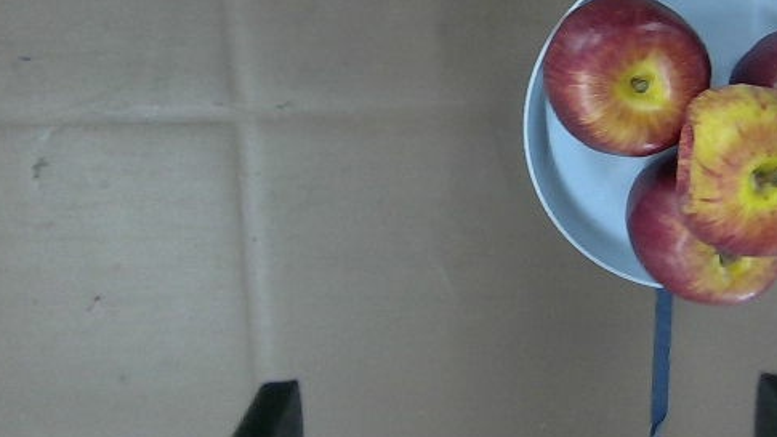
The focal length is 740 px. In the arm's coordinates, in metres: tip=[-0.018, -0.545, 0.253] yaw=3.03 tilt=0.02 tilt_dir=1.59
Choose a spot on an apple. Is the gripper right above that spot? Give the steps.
Apple: at (628, 66)
Where the gripper would land: (493, 173)
Offset right in the image: about 0.058 m
Offset up in the image: about 0.062 m
Image right, in the arm's axes = (cos(yaw), sin(yaw)) = (cos(3.03), sin(3.03)) = (-0.994, 0.111)
Image up, in the arm's axes = (-sin(yaw), cos(yaw)) = (-0.111, -0.994)
Move = offset right * image right + offset up * image up = 0.058 * (-0.994, 0.111) + 0.062 * (-0.111, -0.994) = (-0.065, -0.055) m
Goal = tip + move = (-0.018, -0.545) + (-0.065, -0.055) = (-0.083, -0.600) m
Distance to move = sqrt((-0.065)^2 + (-0.055)^2) = 0.085 m
Lined up (within 0.02 m)? 0.085 >= 0.02, so no
